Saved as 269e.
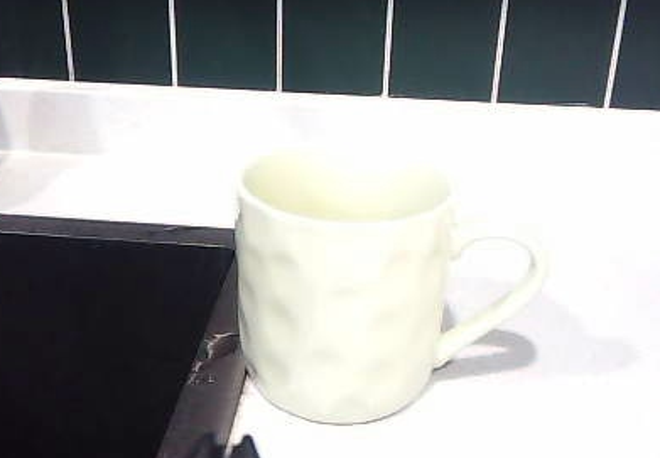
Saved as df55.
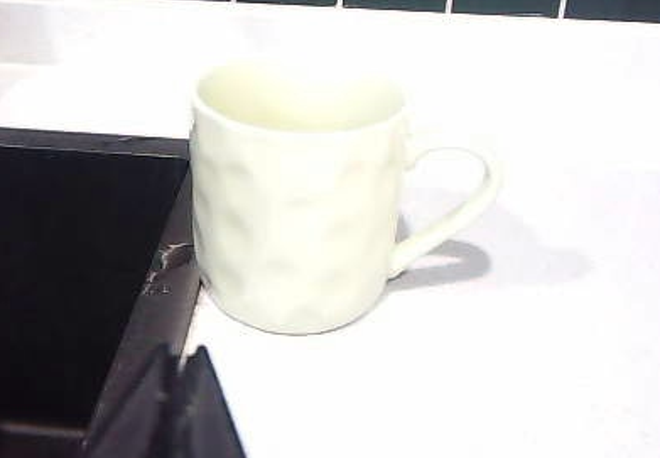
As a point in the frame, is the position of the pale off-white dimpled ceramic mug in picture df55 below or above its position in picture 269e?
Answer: above
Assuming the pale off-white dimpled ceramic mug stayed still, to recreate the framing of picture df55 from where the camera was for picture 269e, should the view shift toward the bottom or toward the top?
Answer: toward the bottom
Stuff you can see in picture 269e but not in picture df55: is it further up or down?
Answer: up
